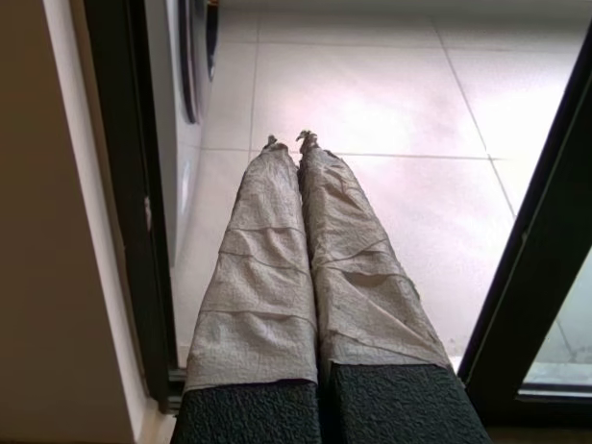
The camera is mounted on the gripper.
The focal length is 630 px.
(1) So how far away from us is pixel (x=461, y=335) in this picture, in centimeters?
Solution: 137
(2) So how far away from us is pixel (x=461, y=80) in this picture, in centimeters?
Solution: 213
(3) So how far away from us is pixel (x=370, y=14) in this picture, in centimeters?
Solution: 245
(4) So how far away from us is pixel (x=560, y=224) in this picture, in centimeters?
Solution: 74
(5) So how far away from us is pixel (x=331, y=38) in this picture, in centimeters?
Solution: 230
